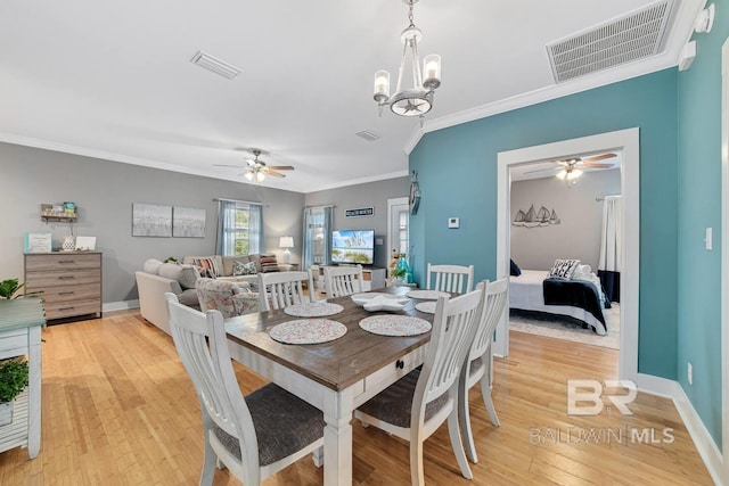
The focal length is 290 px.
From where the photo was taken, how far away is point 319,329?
1.40m

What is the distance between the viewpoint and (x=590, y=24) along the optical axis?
6.23 feet

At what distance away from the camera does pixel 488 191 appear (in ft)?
9.97

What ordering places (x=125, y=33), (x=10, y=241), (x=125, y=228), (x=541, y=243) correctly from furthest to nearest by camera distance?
1. (x=541, y=243)
2. (x=125, y=228)
3. (x=10, y=241)
4. (x=125, y=33)

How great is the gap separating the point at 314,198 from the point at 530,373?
6218 mm

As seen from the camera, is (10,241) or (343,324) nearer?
(343,324)

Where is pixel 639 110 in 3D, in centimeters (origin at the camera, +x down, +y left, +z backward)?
(-106, -220, -231)

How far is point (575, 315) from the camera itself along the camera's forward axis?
3814 mm

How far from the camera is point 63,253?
3.94 m

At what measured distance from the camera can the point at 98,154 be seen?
4.62 metres

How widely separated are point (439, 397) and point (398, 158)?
166 inches

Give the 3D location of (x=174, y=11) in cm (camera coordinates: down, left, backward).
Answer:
(-143, 118, -179)

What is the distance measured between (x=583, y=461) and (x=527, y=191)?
5.98 metres

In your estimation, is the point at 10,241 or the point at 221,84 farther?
the point at 10,241

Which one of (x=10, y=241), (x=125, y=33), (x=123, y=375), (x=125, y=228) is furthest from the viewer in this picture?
(x=125, y=228)

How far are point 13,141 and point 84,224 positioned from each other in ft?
4.38

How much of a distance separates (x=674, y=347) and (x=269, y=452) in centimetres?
292

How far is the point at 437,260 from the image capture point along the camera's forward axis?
3463 millimetres

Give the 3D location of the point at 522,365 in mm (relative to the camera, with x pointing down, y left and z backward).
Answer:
(1164, -1492, -2729)

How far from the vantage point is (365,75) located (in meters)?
2.46

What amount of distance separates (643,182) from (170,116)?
15.1ft

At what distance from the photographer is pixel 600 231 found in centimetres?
570

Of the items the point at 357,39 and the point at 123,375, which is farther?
the point at 123,375
